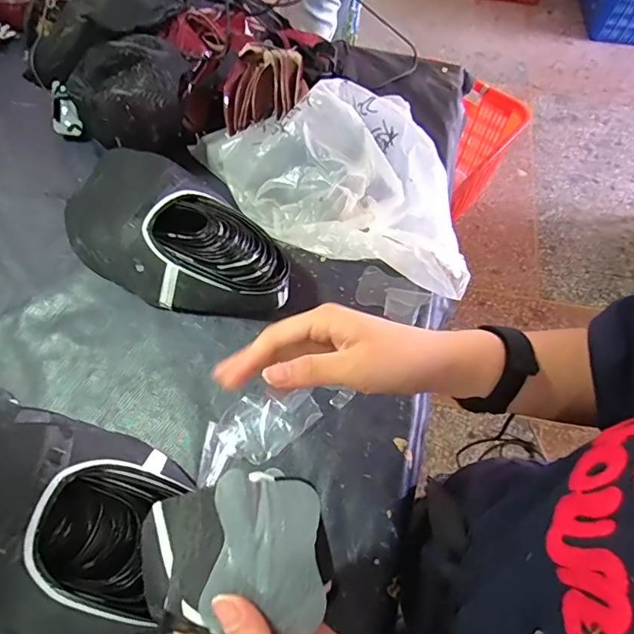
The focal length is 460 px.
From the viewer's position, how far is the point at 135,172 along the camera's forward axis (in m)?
0.599

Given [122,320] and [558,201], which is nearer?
[122,320]

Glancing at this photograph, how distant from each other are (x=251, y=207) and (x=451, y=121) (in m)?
0.433

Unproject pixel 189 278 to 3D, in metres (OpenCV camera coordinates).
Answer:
(-0.152, -0.046, 0.559)

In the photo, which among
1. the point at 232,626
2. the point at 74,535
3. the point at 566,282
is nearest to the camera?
the point at 232,626

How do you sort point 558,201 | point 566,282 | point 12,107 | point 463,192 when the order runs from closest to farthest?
point 12,107, point 463,192, point 566,282, point 558,201

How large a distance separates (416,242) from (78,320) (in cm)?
44.8

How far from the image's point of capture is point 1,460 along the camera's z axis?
1.244ft

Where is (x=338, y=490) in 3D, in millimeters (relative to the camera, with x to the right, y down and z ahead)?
(23, 187, 486)

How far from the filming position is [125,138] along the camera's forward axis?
2.526ft

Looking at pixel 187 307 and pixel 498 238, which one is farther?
pixel 498 238

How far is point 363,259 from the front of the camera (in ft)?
1.995

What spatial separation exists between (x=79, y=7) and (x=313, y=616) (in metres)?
0.815

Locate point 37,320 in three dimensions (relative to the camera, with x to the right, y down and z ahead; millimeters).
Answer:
(-353, 5, 590)

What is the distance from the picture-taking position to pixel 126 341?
22.88 inches

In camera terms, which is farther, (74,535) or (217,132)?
(217,132)

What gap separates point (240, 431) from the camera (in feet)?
1.714

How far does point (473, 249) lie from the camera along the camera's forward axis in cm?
165.2

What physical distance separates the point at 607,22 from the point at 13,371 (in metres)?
2.749

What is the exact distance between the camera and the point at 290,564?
216 mm

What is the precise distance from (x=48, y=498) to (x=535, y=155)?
2.064 m

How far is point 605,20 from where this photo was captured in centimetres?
218.0

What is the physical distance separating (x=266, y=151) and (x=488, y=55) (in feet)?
6.815
